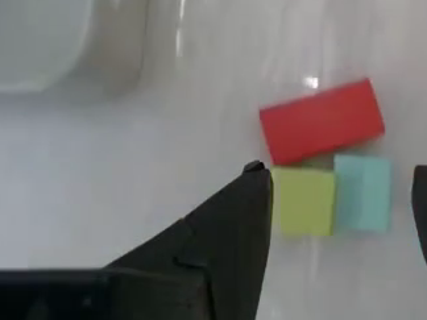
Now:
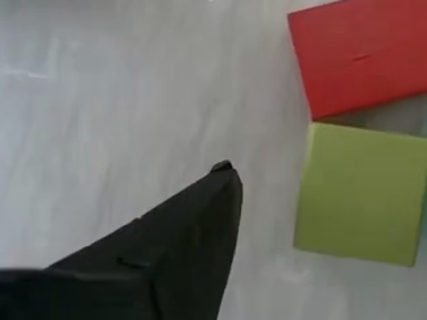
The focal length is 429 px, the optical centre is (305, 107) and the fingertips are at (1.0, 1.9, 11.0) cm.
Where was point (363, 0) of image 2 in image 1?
[298, 101]
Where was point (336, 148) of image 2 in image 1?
[286, 179]
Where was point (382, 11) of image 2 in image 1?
[308, 106]
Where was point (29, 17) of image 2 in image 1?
[113, 114]
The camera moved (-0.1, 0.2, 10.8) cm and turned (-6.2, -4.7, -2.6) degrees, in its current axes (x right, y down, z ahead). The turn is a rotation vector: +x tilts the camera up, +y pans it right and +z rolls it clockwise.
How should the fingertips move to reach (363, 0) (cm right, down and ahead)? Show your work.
Same point in image 1: (298, 101)
Lens distortion: small
Without the rotation = (298, 101) rotated by (6.2, 4.7, 2.6) degrees = (335, 55)
Disparity in y = 55 - 0 = 55 px
Pixels from centre = 55 - 107 = -52 px
Depth = (focal length · move down - pixels from centre · move ahead) / disparity = (429 · 0.2 - (-52) · 10.8) / 55 = (85.8 - (-561.6)) / 55 = 647.4 / 55 = 11.8 cm
Right of the camera = (x - centre x) · depth / focal length = (363 - 305) · 11.8 / 429 = 1.6 cm
Down from the camera = (y - centre y) · depth / focal length = (0 - 107) · 11.8 / 429 = -2.9 cm
Offset = (right, down, depth) - fingertips = (1.6, -2.9, 11.8) - (1.0, 1.9, 11.0) = (0.6, -4.8, 0.8) cm
Between the fingers? no
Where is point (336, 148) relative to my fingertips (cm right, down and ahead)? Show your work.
Same point in image 1: (286, 179)
Lens distortion: small, but the point shifts too little to triangulate reliably
Depth by eye ≈ 10.1 cm
Right of the camera = (x - centre x) · depth / focal length = (336 - 305) · 10.1 / 429 = 0.7 cm
Down from the camera = (y - centre y) · depth / focal length = (148 - 107) · 10.1 / 429 = 1.0 cm
Offset = (right, down, depth) - fingertips = (0.7, 1.0, 10.1) - (1.0, 1.9, 11.0) = (-0.3, -0.9, -0.9) cm
Between the fingers? maybe
